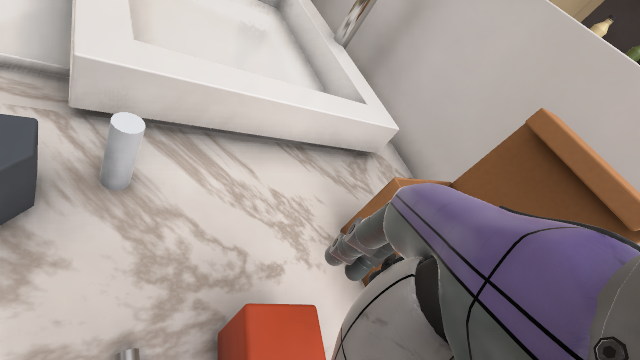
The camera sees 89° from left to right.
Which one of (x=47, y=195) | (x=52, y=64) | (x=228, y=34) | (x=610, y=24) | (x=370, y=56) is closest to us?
(x=47, y=195)

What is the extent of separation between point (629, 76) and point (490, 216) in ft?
1.25

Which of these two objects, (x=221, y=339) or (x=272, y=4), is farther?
(x=272, y=4)

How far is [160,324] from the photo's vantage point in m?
0.20

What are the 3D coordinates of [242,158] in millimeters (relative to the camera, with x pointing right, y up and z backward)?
(-80, 22, -340)

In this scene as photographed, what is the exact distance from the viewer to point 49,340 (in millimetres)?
173

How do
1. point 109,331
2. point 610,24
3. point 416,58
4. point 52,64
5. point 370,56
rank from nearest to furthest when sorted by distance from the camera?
point 109,331 → point 52,64 → point 416,58 → point 370,56 → point 610,24

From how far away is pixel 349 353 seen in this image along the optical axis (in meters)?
0.09

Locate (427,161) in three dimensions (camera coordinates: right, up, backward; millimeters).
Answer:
(164, 28, -502)

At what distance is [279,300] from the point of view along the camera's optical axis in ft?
0.85

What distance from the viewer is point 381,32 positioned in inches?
23.11

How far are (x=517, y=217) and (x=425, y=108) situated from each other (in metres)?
0.46

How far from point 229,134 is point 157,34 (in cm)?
15.2

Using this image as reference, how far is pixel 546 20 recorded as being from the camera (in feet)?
1.27

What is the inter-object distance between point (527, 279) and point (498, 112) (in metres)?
0.43

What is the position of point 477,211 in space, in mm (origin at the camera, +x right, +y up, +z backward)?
(43, -9, -89)

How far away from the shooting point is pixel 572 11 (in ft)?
5.79

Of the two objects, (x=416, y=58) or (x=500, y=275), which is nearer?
(x=500, y=275)

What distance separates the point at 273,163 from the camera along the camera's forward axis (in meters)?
0.36

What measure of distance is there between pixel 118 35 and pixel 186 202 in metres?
0.14

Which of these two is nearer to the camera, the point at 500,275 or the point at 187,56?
the point at 500,275

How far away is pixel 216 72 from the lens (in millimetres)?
303

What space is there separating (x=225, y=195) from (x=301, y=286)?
0.10 metres
